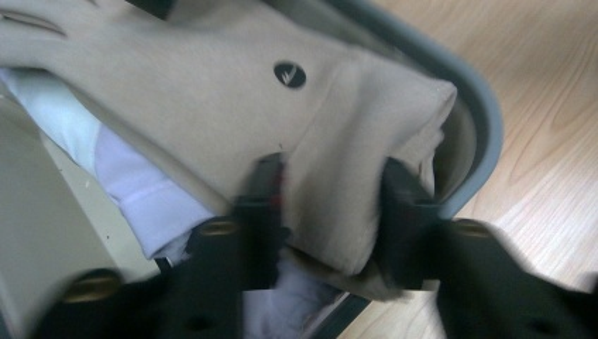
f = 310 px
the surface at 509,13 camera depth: 23.9 centimetres.
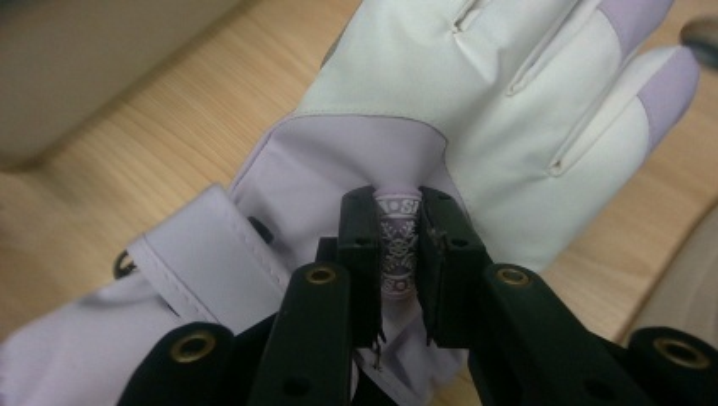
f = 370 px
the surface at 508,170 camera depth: 12.5 centimetres.
